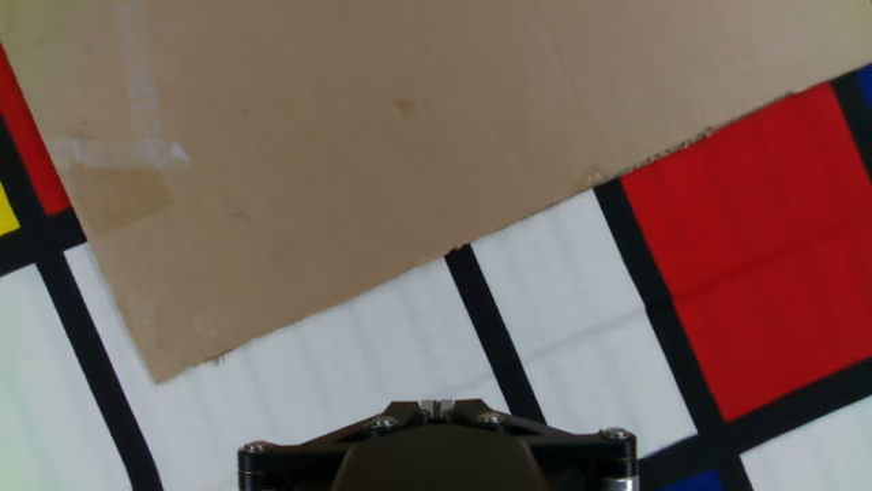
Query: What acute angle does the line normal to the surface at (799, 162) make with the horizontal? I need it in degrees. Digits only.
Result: 90
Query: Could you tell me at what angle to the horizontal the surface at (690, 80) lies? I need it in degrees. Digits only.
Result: 0
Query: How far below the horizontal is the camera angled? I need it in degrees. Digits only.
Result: 89
